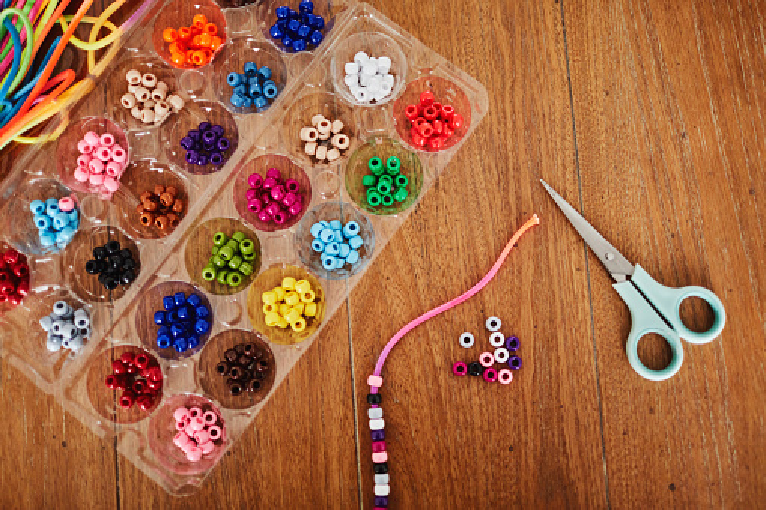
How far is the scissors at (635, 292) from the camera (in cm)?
49.8
